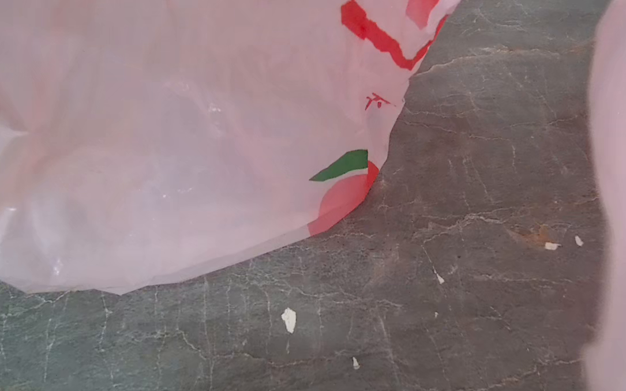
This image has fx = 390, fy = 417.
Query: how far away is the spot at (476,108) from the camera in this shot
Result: approximately 9.3 inches
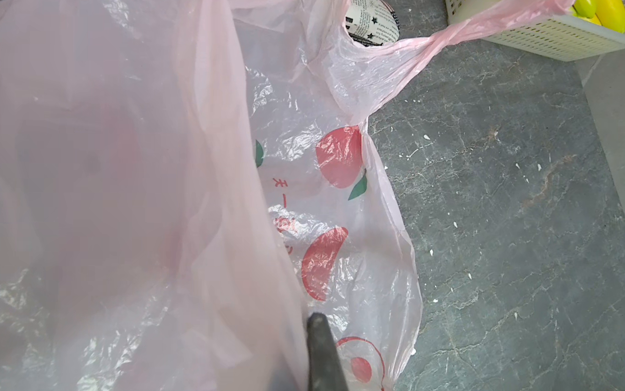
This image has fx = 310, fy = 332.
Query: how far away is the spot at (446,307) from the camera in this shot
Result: approximately 14.1 inches
